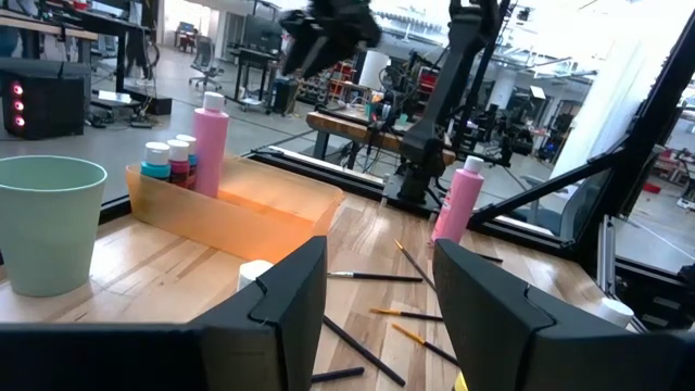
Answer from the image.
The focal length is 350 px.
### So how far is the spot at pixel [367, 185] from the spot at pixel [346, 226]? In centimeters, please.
26.0

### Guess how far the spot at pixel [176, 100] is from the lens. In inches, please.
156.7

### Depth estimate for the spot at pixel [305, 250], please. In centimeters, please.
9.4

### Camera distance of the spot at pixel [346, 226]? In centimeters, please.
62.0

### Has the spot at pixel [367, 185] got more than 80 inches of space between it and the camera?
no

